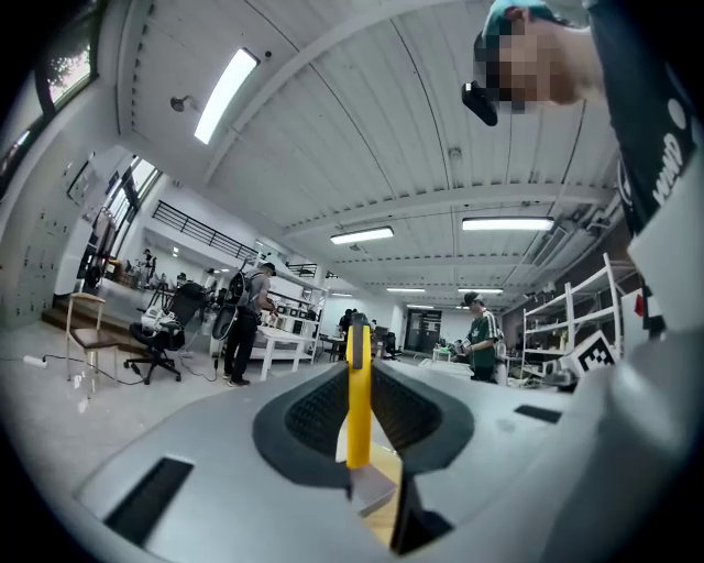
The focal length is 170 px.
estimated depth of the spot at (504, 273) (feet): 11.2
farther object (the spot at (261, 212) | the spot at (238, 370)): spot at (261, 212)
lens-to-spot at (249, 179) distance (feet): 7.3
